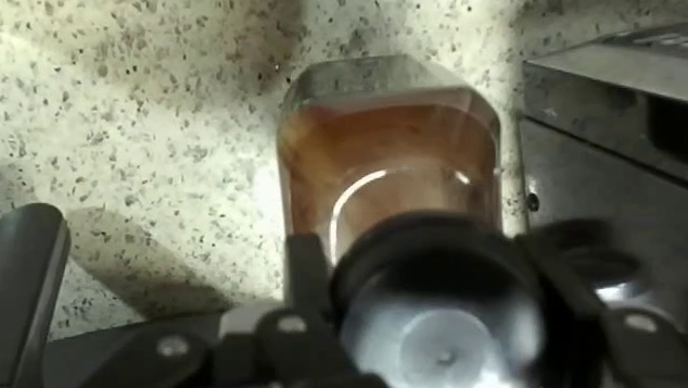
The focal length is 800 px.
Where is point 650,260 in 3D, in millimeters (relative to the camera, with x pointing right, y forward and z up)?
(104, 282, -23)

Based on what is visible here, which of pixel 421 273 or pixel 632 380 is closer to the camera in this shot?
pixel 632 380

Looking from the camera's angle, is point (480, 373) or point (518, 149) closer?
point (480, 373)

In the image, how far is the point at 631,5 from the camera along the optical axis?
0.392 m

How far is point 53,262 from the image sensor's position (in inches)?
11.86

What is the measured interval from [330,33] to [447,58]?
57 mm

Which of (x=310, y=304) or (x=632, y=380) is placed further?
(x=310, y=304)

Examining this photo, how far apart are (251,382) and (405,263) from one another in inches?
1.51

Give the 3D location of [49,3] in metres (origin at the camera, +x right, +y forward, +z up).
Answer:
(-0.132, 0.350, 0.085)

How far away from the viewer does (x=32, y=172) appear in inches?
14.42

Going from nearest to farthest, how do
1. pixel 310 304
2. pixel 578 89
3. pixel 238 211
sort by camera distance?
pixel 310 304 < pixel 578 89 < pixel 238 211

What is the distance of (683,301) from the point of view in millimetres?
269

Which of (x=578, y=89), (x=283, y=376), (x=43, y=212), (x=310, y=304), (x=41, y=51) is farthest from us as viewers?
(x=41, y=51)

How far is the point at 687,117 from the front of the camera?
24.0 centimetres

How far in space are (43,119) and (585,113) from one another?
0.773ft

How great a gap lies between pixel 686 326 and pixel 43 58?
0.929ft

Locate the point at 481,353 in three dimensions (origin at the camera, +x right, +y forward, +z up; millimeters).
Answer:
(24, 143, -28)

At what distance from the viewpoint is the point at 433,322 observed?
0.141 metres

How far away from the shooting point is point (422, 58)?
0.382 meters

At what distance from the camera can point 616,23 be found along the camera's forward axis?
39.3 centimetres

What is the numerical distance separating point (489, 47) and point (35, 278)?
0.760 ft

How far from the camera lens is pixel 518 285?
145 millimetres

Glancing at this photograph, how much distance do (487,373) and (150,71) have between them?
0.865 ft
